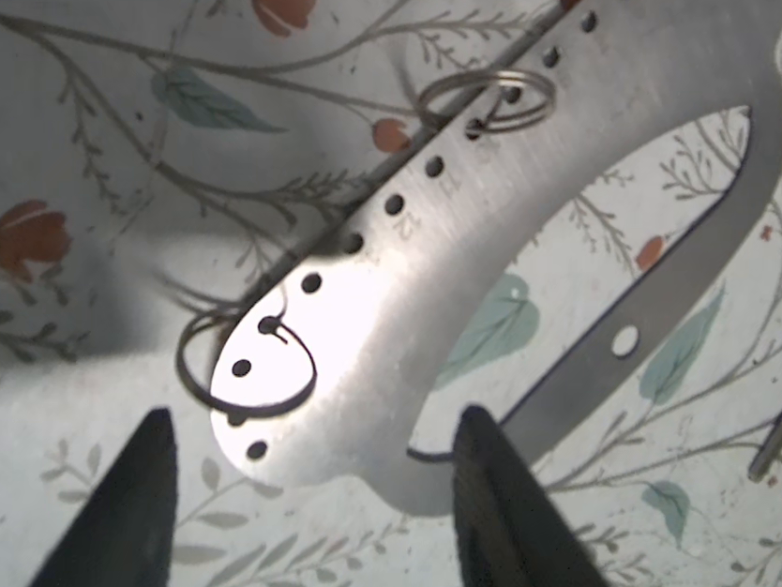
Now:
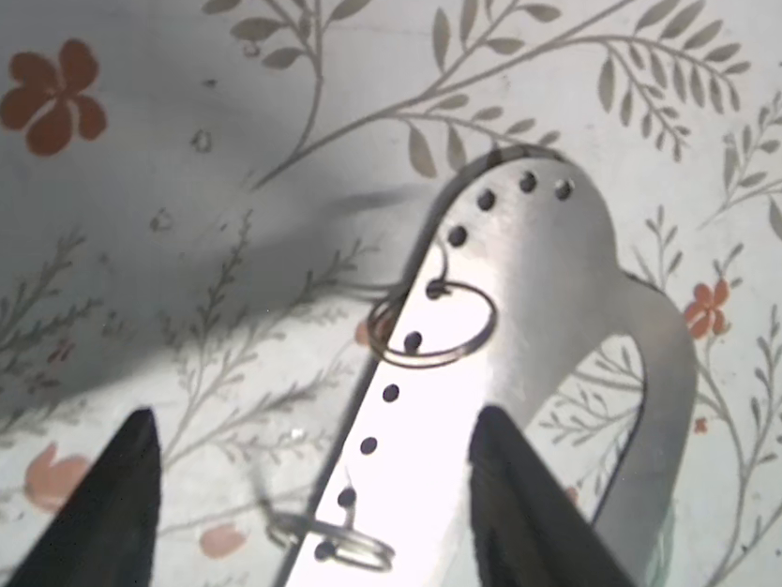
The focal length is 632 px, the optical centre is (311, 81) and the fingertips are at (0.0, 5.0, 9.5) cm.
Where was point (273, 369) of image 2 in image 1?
out of view
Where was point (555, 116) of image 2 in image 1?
out of view
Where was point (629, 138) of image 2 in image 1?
out of view
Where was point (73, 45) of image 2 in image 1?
out of view
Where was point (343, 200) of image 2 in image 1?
out of view
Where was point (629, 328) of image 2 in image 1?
[751, 111]
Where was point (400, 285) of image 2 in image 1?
out of view
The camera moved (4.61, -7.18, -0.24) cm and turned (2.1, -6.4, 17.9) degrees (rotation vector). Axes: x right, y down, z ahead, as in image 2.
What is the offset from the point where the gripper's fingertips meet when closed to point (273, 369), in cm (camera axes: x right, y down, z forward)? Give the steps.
Match in image 1: out of view, so can't triangulate
Depth: about 11.5 cm
Right of the camera: about -0.7 cm
Down from the camera: about 4.9 cm
Offset = (right, down, depth) - fingertips = (-0.7, 4.9, 11.5) - (0.0, 5.0, 9.5) = (-0.7, -0.1, 2.0) cm
Is that point where the fingertips would close? no
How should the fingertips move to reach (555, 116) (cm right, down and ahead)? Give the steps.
Match in image 1: out of view, so can't triangulate
Depth: about 12.6 cm
Right of the camera = (x - centre x) * depth / focal length = (555 - 311) * 12.6 / 632 = 4.9 cm
Down from the camera = (y - centre y) * depth / focal length = (116 - 81) * 12.6 / 632 = 0.7 cm
Offset = (right, down, depth) - fingertips = (4.9, 0.7, 12.6) - (0.0, 5.0, 9.5) = (4.9, -4.3, 3.1) cm
Is that point where the fingertips would close? no
